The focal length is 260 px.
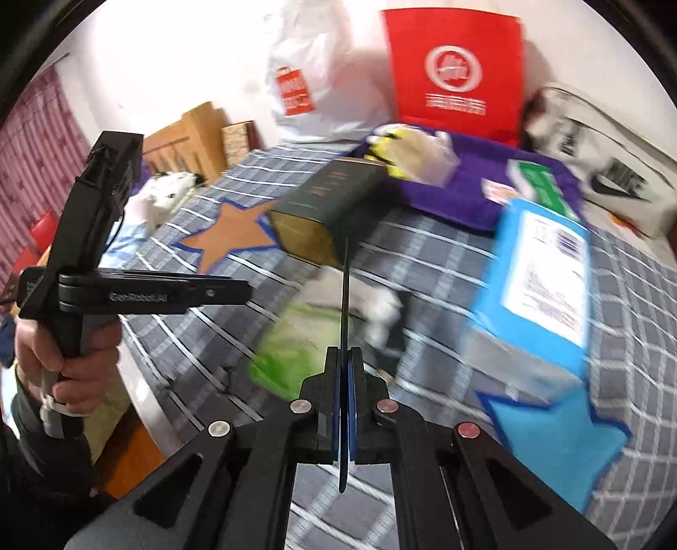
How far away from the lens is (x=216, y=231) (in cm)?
33.7

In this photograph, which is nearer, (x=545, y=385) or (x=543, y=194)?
(x=545, y=385)

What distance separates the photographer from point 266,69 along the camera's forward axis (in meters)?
0.369

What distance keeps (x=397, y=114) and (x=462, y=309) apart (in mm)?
438

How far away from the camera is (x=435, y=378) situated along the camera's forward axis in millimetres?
174

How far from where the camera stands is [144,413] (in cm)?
17.9

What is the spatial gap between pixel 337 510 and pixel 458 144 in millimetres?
496

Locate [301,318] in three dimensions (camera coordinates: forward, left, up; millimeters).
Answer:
(199, 33, -23)

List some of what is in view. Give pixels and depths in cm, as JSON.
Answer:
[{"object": "green packet", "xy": [292, 343], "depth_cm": 18.7}]

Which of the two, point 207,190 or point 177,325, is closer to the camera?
point 177,325

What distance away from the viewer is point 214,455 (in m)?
0.051

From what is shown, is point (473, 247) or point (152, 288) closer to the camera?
point (152, 288)

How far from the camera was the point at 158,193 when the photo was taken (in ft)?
3.356

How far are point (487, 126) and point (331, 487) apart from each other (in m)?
0.509

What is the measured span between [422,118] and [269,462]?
51.2 centimetres

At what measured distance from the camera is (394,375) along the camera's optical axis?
181mm

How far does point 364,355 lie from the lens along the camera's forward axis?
7.76 inches

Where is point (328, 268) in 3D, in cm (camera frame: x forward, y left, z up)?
(25.1, 1.5, 1.9)
